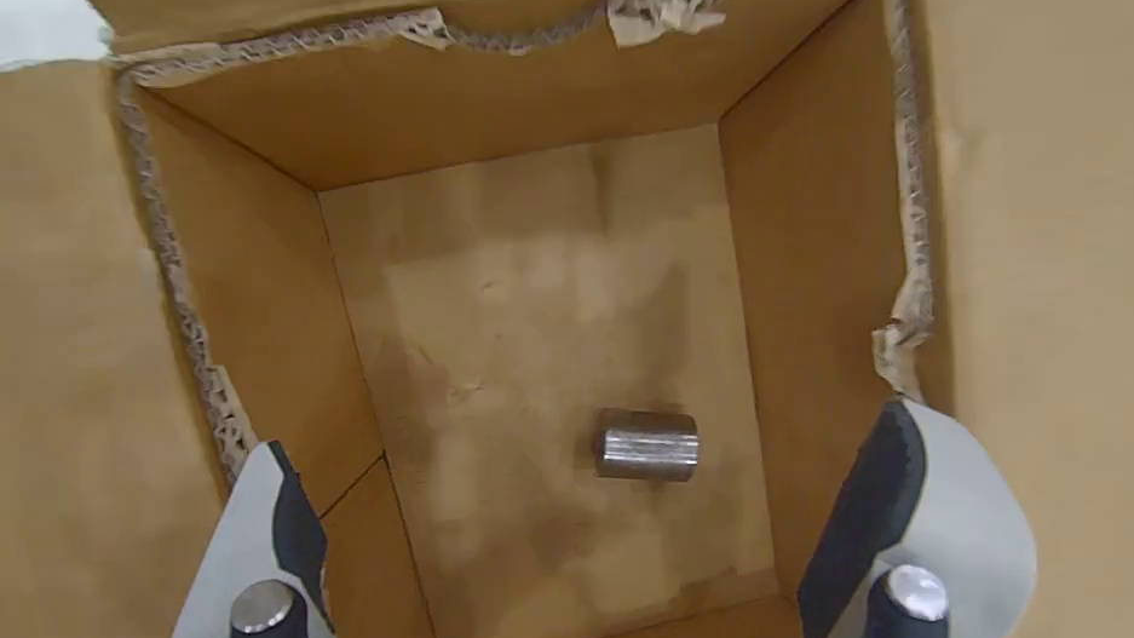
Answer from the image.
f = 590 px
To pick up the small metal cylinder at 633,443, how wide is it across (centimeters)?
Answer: 3.7 cm
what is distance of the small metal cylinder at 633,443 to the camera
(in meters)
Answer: 0.321 m
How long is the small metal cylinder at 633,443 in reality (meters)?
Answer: 0.057 m
